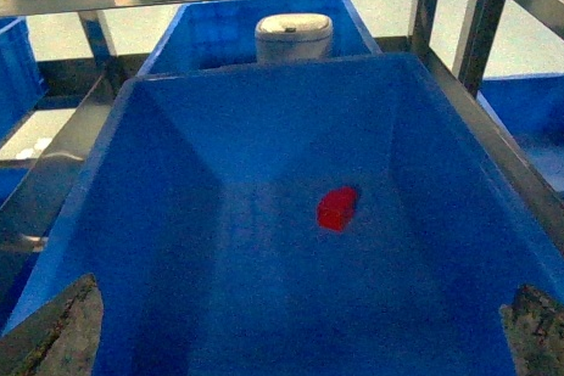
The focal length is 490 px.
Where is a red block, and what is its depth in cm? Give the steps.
Location: (336, 207)
Opposite edges: (331, 230), (341, 187)
Apparent span = √((341 − 331)² + (230 − 187)²) = 44 px
Actual span ≈ 5.6 cm
Depth = focal length × actual span ÷ apparent span = 490 × 5.6 ÷ 44 = 62.4 cm
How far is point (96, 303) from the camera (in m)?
0.096
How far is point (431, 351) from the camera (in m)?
0.451
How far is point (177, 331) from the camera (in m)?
0.499
